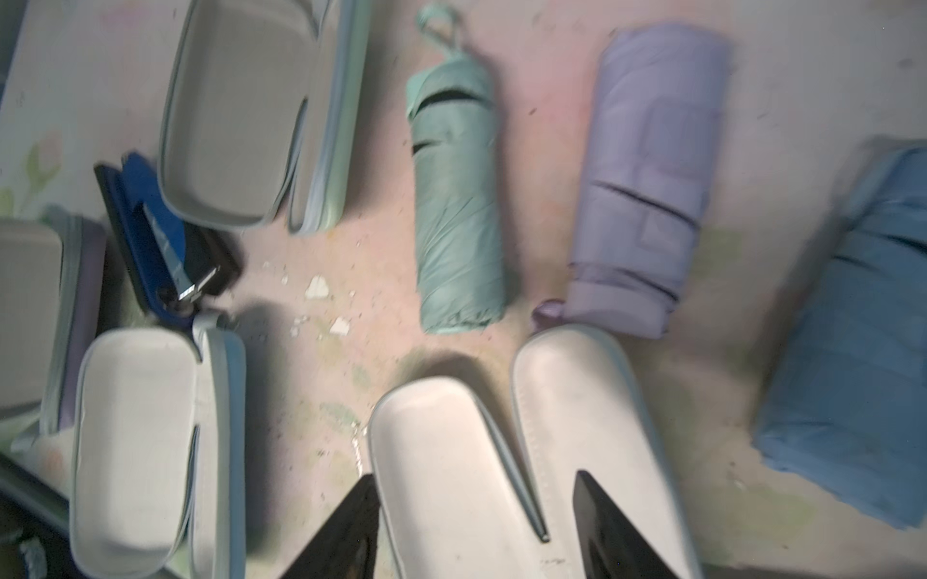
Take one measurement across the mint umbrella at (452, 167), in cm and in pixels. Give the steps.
True span ≈ 5.3 cm
Edges: (414, 170), (498, 164)
Span in pixels = √((498 − 414)² + (170 − 164)²) = 84 px
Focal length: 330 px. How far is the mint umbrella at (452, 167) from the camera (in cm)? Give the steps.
Distance from the camera = focal length × true span / span in pixels = 330 × 5.3 / 84 = 20.8 cm
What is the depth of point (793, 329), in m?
0.168
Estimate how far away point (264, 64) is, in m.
0.288
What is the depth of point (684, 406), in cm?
19.0
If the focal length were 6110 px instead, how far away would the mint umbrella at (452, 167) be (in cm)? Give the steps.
Distance from the camera = focal length × true span / span in pixels = 6110 × 5.3 / 84 = 385.5 cm
